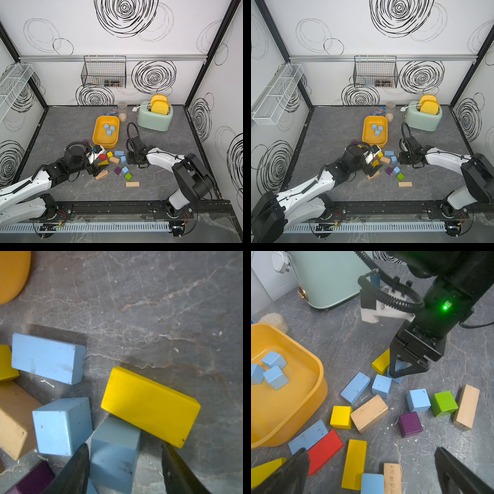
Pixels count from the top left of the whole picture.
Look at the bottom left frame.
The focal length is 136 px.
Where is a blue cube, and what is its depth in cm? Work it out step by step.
Pixel: (113, 461)
Endpoints: (90, 449), (137, 459)
Apparent span = √((137 - 90)² + (459 - 449)²) = 48 px
Actual span ≈ 3.0 cm
Distance from the camera = focal length · actual span / apparent span = 136 · 3.0 / 48 = 8.5 cm
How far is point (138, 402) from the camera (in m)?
0.091
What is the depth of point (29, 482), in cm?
11.8
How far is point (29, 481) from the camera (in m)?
0.118
